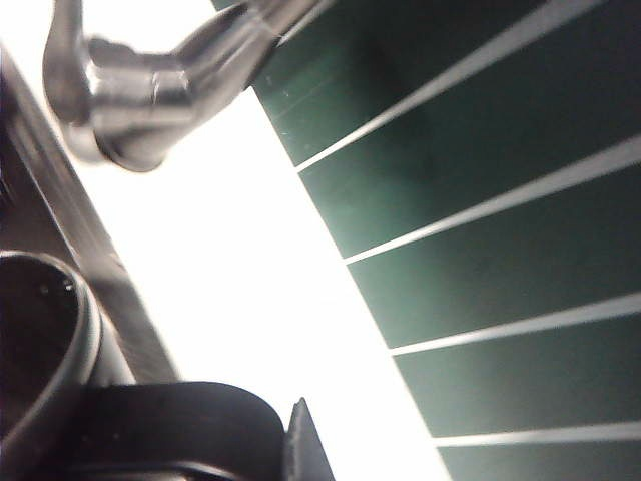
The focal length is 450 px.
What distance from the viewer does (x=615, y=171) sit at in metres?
0.232

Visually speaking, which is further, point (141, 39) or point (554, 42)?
point (141, 39)

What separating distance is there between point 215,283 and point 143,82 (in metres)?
0.152

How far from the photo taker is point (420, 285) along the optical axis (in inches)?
12.30

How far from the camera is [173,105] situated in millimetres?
238

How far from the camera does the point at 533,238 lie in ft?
0.864

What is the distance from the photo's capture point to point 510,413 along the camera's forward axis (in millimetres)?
306

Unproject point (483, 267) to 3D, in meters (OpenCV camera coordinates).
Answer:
(0.098, 0.017, 0.284)

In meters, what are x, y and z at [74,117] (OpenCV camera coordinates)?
(-0.113, -0.055, 0.206)

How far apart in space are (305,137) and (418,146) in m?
0.084

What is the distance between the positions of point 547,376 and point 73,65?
30.6 centimetres

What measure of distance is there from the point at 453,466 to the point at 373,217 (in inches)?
7.82

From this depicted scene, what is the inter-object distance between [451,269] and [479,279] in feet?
0.060

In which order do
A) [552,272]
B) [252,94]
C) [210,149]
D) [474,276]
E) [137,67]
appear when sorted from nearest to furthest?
[137,67] < [552,272] < [474,276] < [252,94] < [210,149]

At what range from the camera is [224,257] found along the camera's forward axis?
13.34 inches

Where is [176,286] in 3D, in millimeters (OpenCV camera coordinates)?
(-99, 31, 302)

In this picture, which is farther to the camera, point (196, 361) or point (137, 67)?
point (196, 361)

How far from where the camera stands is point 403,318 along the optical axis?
0.328m

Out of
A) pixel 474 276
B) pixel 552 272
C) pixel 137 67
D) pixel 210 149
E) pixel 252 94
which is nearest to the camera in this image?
pixel 137 67

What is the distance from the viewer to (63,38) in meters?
0.193

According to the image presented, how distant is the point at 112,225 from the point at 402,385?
0.233 m

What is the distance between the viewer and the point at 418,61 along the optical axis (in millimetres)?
266

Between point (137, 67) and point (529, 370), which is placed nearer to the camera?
point (137, 67)
